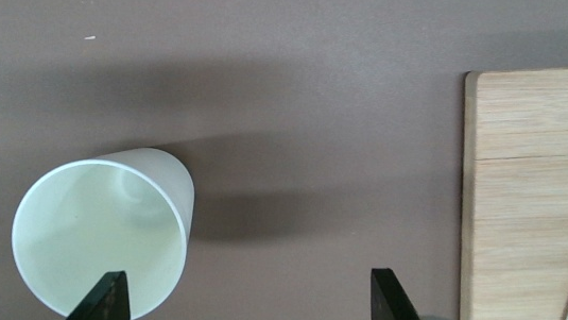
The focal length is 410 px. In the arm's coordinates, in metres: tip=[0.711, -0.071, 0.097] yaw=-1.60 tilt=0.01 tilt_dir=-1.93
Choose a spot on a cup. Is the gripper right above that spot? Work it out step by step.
Cup: at (102, 215)
Where the gripper would land: (256, 203)
Gap right in the picture ≈ -0.091 m
Gap up in the picture ≈ 0.000 m
Picture right, in the arm's axes = (cos(yaw), sin(yaw)) = (cos(-1.60), sin(-1.60)) = (-0.029, -1.000)
Picture up, in the arm's axes = (-sin(yaw), cos(yaw)) = (1.000, -0.029)
Move = gap right * picture right + gap up * picture up = -0.091 * (-0.029, -1.000) + 0.000 * (1.000, -0.029) = (0.003, 0.091) m
New position = tip + move = (0.711, -0.071) + (0.003, 0.091) = (0.714, 0.020) m
Distance to move = sqrt(0.003^2 + 0.091^2) = 0.091 m
Lined up (within 0.02 m)? 0.091 >= 0.02, so no
